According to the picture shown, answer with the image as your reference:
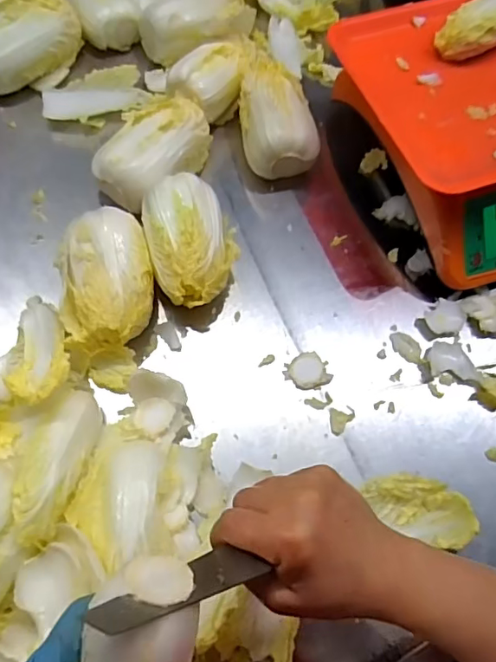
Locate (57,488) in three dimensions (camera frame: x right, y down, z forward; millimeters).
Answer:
(-142, 117, 391)

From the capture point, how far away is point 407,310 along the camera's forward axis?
0.532m

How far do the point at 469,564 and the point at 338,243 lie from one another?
34.1 centimetres

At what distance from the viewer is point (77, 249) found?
46.9cm

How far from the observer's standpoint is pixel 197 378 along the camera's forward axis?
0.487m

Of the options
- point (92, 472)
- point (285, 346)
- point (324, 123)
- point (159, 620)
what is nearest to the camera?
point (159, 620)

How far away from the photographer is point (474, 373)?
494 millimetres

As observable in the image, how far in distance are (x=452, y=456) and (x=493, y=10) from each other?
41.1 cm

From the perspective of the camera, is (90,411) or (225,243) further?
(225,243)

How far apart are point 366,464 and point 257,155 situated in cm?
33.0

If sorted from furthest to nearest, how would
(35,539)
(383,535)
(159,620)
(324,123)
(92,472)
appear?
(324,123) → (92,472) → (35,539) → (383,535) → (159,620)

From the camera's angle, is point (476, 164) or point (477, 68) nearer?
point (476, 164)

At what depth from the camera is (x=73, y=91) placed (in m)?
0.600

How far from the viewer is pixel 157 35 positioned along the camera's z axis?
1.949 ft

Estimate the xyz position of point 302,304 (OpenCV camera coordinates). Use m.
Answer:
(0.054, -0.026, 0.520)

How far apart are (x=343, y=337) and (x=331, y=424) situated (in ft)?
0.283

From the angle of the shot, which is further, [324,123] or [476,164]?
[324,123]

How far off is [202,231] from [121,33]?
0.327 metres

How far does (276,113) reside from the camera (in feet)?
1.749

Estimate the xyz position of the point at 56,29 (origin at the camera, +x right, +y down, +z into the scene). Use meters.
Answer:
(-0.216, -0.341, 0.586)

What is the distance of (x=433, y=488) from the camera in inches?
16.85

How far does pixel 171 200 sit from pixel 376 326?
23.1 centimetres

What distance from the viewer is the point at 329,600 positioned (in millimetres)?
286
